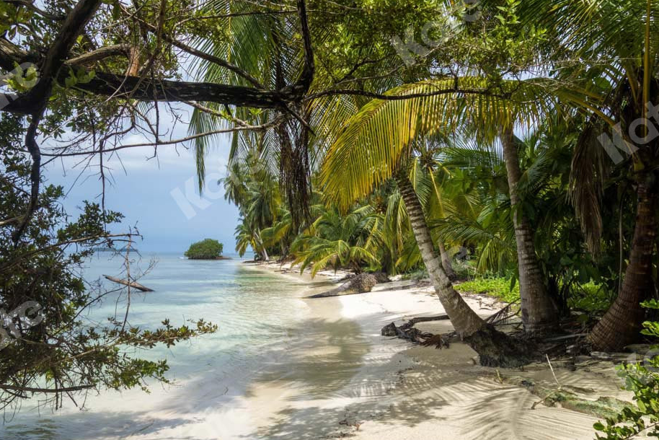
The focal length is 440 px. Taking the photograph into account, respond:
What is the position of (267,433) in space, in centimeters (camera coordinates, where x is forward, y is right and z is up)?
(390, -56, -192)

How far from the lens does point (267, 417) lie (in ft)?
14.4

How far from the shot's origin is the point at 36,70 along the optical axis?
1.72 meters

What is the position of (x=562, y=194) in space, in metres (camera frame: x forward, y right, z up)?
(5.24, 2.73, 0.30)

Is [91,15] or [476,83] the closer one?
[91,15]

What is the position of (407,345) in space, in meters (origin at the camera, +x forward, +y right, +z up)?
(6.97, 1.22, -1.99)

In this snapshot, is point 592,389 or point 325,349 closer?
point 592,389

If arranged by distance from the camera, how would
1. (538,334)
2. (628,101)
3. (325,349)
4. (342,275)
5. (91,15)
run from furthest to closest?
(342,275) > (325,349) > (538,334) > (628,101) > (91,15)

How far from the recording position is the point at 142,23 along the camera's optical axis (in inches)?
75.1

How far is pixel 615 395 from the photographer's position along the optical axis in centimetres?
361

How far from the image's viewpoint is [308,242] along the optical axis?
22684 mm

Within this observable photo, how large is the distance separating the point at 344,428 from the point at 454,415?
94 cm

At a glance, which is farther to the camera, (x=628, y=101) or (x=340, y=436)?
(x=628, y=101)

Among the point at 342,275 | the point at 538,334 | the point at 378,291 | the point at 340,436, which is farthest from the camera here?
the point at 342,275

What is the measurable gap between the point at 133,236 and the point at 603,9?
4.25m

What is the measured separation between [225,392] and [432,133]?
13.6ft

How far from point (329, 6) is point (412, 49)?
0.67 m

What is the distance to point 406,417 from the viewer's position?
378 centimetres

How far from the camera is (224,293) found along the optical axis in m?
20.7

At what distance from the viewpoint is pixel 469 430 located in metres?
3.34

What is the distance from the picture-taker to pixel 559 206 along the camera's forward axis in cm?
522

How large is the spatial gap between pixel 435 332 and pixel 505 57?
5490 mm

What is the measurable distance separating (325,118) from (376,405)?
10.9ft
